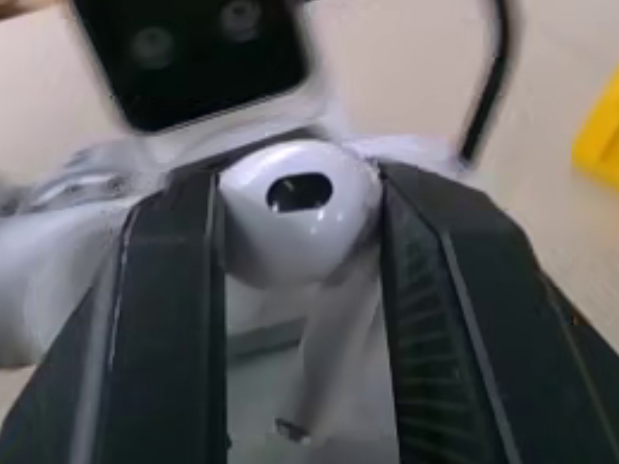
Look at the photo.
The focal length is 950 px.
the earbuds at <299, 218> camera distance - 9.7 cm
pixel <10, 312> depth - 25.5 cm
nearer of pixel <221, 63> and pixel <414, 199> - pixel <414, 199>
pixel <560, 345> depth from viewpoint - 7.0 cm
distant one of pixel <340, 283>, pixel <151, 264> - pixel <340, 283>
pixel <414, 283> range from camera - 8.2 cm
